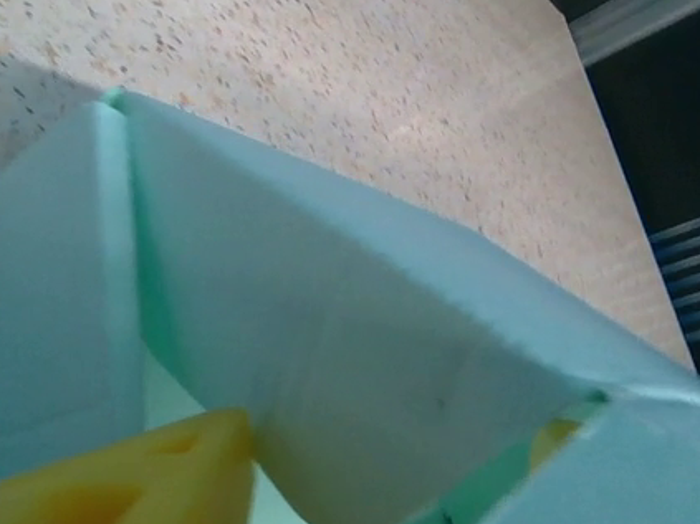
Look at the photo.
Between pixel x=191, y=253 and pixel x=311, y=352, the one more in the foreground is pixel x=311, y=352.
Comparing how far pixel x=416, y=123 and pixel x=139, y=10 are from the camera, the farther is pixel x=416, y=123.
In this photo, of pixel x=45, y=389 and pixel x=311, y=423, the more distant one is pixel x=45, y=389.
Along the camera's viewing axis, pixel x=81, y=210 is twelve centimetres out.
